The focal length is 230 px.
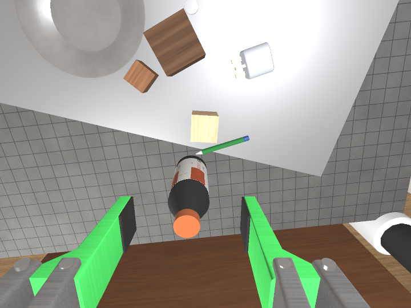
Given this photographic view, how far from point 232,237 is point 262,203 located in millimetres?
296

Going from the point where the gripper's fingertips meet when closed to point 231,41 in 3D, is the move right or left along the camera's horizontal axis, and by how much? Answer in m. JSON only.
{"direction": "right", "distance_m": 0.051}

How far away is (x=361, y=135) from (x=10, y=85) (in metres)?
0.590

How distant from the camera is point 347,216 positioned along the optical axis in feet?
1.491

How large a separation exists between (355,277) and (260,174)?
14.05 inches

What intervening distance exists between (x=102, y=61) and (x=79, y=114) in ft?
0.321

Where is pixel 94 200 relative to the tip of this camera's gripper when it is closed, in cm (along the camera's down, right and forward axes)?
(5.4, -19.7, 29.6)

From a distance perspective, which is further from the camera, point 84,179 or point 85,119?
point 84,179

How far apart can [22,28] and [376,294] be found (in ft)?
2.584

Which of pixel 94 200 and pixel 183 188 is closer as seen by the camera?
pixel 183 188

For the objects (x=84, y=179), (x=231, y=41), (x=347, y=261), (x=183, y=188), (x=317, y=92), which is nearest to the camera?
(x=183, y=188)

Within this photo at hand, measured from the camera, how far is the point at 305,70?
365 mm

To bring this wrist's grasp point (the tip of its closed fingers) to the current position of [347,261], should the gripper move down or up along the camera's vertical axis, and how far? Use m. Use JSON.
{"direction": "down", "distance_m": 0.231}

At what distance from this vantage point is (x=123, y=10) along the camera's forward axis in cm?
32.6

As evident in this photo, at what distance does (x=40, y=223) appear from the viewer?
0.441m

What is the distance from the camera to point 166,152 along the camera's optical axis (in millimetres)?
402

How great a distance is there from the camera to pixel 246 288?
521mm

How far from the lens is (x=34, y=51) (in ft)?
1.135

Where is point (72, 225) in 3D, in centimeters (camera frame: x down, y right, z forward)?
(14.0, -26.0, 44.4)

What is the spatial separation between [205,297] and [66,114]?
18.45 inches

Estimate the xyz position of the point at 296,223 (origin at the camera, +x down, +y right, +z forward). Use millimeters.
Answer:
(140, 181, 457)

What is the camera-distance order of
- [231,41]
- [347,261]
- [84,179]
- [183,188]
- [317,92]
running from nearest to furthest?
[183,188] < [231,41] < [317,92] < [84,179] < [347,261]

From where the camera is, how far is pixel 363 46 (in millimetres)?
356

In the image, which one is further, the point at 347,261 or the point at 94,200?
the point at 347,261

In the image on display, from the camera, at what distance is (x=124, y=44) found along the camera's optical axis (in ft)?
1.101

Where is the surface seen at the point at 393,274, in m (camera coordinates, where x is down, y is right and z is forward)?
(0.886, 1.381, 1.675)

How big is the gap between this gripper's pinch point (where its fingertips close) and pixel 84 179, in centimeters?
35.2
